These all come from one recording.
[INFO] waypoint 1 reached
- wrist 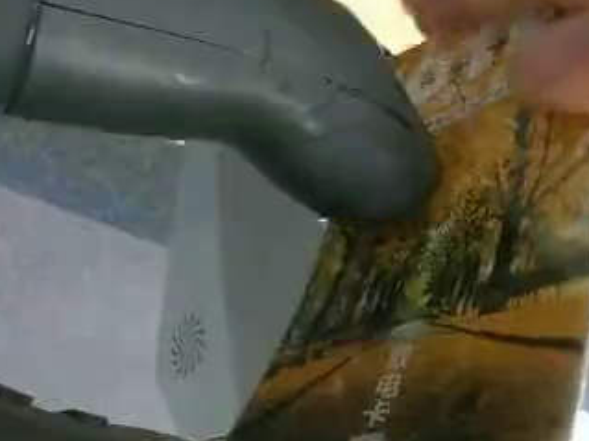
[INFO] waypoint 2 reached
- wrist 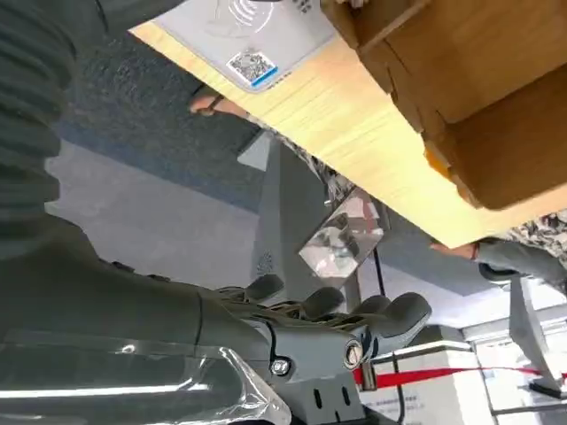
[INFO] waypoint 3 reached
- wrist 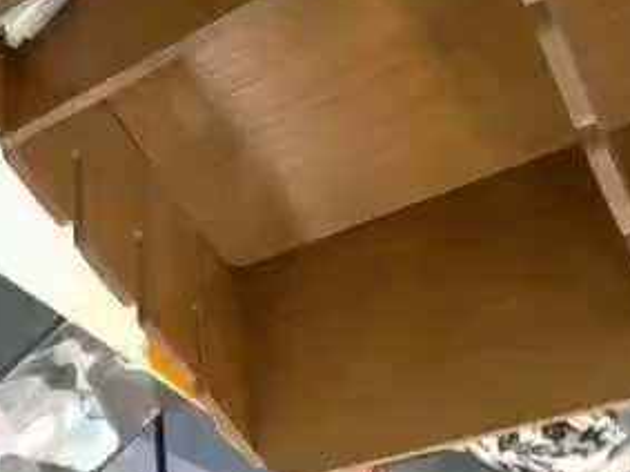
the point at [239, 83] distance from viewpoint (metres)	0.23
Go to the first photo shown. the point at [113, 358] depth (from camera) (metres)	2.22
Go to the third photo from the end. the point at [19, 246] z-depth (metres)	1.74
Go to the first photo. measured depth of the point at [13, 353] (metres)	2.12
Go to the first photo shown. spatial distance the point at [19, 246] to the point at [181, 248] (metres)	0.66
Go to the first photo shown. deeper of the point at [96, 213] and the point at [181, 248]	point at [96, 213]
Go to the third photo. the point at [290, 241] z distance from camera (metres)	0.26
